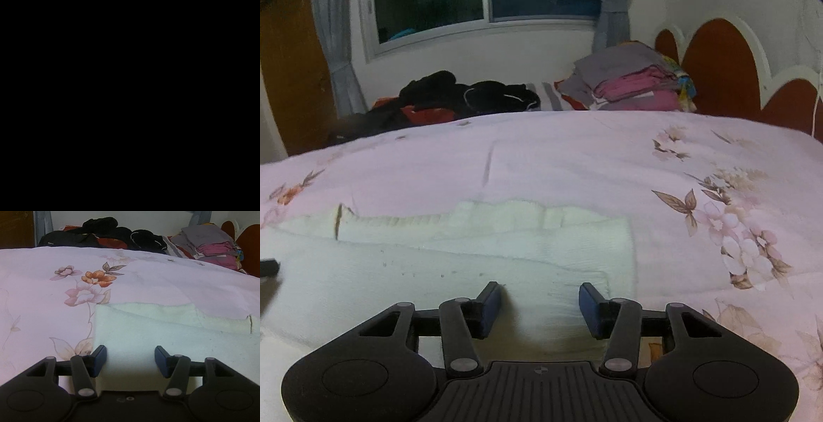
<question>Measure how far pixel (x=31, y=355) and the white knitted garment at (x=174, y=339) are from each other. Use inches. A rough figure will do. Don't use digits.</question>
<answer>seven inches</answer>
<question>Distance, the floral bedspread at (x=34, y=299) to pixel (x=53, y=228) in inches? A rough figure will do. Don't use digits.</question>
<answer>sixty-seven inches</answer>
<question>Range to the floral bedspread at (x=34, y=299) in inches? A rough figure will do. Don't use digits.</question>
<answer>seven inches</answer>
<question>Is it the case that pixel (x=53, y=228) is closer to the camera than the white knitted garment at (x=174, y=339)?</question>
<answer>no</answer>
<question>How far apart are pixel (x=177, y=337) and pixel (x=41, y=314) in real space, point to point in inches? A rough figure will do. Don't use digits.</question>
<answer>seven inches</answer>
